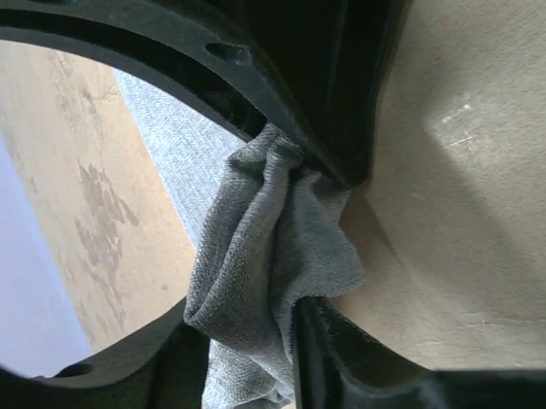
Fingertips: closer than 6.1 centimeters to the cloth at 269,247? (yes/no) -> Yes.
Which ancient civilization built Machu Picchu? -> The Inca
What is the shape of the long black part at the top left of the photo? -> Curved, like an arc
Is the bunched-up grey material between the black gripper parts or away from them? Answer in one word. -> Between
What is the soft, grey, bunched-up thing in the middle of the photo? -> It is a piece of grey cloth.
